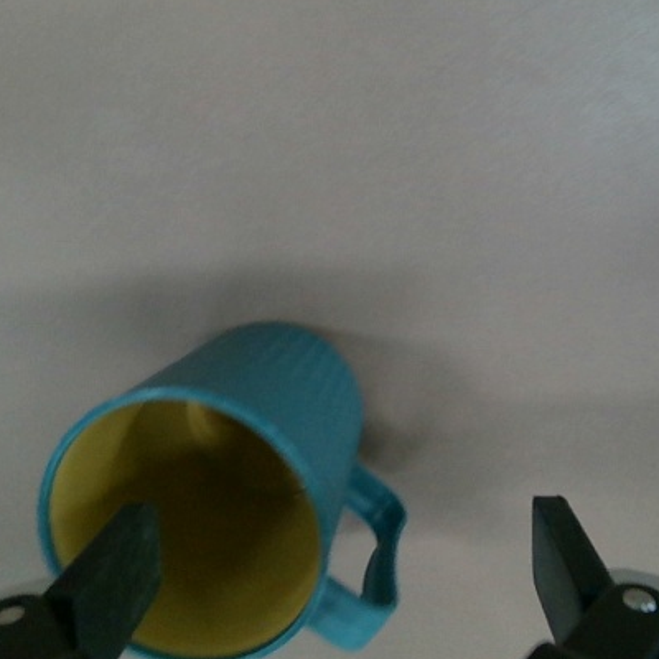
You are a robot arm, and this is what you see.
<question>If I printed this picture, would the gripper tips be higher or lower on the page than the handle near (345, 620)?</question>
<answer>higher</answer>
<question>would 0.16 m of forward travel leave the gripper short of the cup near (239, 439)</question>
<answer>no</answer>
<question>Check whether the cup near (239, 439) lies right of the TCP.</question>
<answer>no</answer>
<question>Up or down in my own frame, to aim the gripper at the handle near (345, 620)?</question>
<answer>down</answer>
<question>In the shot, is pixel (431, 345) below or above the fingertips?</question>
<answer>above</answer>
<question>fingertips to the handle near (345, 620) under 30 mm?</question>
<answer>no</answer>
